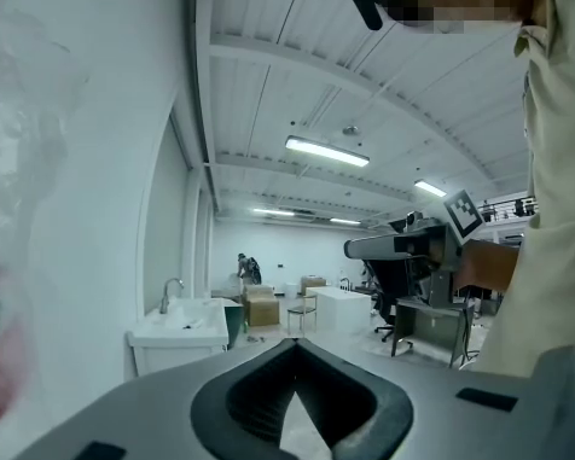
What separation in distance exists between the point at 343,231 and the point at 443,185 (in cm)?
281.0

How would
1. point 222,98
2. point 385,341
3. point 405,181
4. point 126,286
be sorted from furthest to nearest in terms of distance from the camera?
point 405,181 → point 385,341 → point 222,98 → point 126,286

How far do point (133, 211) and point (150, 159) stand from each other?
0.385 metres

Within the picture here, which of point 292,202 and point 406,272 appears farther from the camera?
point 292,202

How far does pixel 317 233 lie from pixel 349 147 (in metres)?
2.566

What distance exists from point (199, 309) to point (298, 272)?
3.422 metres

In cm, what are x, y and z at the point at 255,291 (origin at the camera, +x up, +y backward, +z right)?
(-131.9, -371.6, -69.4)

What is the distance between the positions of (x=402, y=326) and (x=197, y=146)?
3625 mm

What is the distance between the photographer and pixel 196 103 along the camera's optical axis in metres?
1.779

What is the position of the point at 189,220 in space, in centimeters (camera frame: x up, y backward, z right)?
(16.9, -266.4, -154.5)

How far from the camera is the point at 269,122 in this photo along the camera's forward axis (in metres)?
2.269

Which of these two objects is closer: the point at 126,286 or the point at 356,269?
the point at 126,286

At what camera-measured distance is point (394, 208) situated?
15.399ft

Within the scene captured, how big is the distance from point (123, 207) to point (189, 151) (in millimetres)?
1974

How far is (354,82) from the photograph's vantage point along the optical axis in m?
1.379

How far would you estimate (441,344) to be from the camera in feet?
4.713

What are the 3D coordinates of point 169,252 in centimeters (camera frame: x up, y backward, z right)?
(-26.5, -201.7, -146.3)

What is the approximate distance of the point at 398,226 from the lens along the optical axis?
4568 mm

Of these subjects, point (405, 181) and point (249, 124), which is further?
point (405, 181)

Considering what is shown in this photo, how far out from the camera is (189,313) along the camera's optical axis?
143.9 cm

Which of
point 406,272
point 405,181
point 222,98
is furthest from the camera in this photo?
point 405,181

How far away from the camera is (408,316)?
1.903 m

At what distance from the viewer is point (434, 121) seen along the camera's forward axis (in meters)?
1.811
